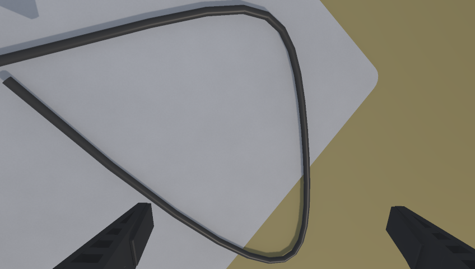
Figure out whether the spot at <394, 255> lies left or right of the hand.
Right, no doubt.
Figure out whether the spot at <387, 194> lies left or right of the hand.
Right, no doubt.
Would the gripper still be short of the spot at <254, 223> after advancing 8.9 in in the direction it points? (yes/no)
no
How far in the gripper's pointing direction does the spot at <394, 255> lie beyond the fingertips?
6.1 in or so.
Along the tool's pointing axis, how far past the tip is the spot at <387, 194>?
5.9 in from the fingertips.
